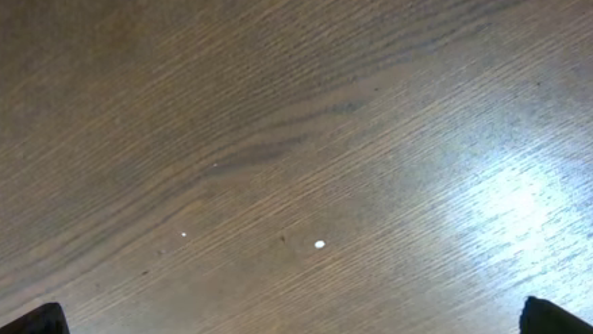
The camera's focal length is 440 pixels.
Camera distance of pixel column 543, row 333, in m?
0.087
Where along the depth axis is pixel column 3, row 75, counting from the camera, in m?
0.220
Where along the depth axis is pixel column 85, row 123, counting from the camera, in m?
0.230
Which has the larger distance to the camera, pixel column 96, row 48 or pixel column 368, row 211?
pixel column 368, row 211
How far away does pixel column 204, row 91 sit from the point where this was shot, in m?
0.230
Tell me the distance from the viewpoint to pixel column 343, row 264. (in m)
0.264
